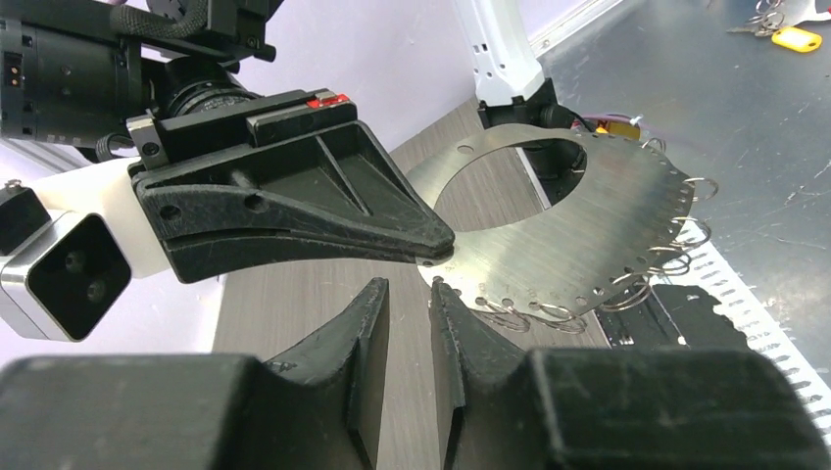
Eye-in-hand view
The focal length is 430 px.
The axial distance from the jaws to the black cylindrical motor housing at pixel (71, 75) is 0.09 meters.
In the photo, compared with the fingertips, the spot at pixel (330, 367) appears lower.
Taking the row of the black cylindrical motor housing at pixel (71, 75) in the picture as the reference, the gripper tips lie below it.
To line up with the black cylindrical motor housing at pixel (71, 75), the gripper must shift left.
